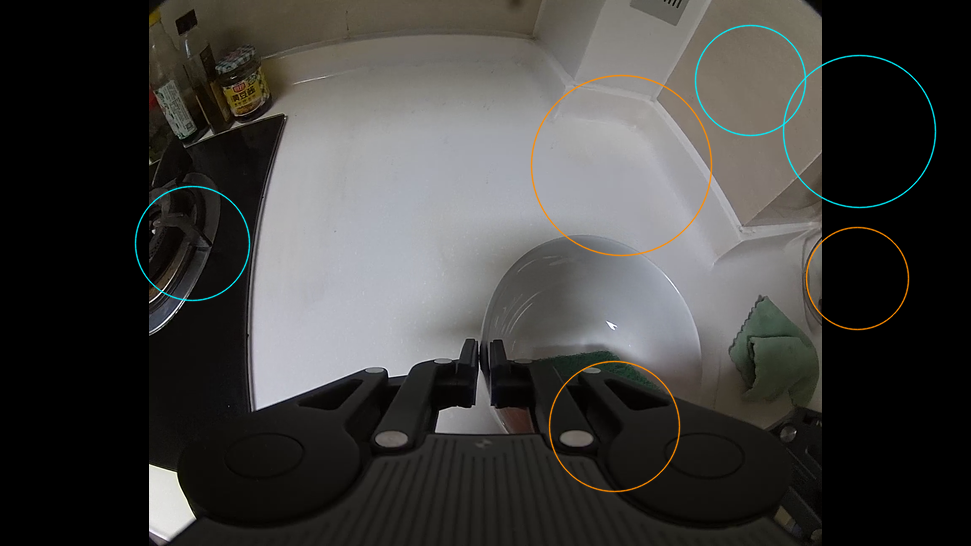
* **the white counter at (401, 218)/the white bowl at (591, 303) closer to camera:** The white bowl.
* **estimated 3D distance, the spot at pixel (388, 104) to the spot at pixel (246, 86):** 20.6 cm.
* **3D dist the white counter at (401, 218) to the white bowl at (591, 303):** 17.9 cm.
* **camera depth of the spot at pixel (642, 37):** 27.1 cm.
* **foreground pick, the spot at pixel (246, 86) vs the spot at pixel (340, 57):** The spot at pixel (246, 86).
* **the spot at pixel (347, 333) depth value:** 22.7 cm.
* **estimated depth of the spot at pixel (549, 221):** 30.4 cm.
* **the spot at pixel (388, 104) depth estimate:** 34.5 cm.
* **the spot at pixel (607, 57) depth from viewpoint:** 30.3 cm.
